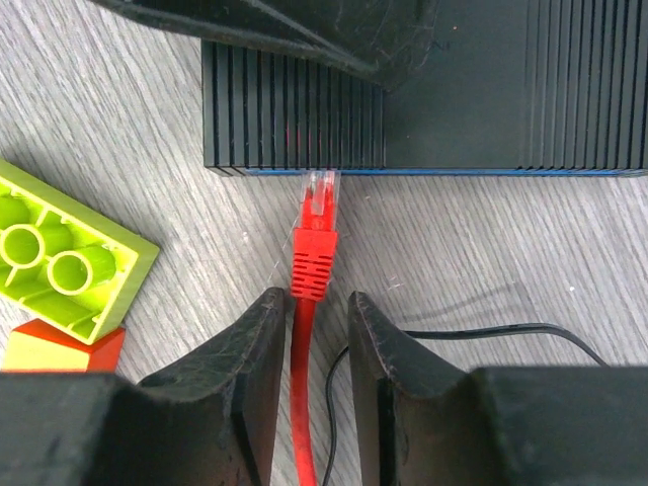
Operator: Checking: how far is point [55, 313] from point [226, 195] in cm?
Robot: 6.3 centimeters
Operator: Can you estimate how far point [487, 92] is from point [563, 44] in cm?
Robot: 2.4 centimeters
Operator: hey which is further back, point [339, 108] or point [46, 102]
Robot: point [46, 102]
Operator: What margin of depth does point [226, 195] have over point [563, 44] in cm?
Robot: 2.9 centimeters
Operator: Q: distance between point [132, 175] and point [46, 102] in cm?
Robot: 3.7 centimeters
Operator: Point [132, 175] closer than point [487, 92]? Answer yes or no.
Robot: no
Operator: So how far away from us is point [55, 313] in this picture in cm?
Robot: 13.1 centimeters
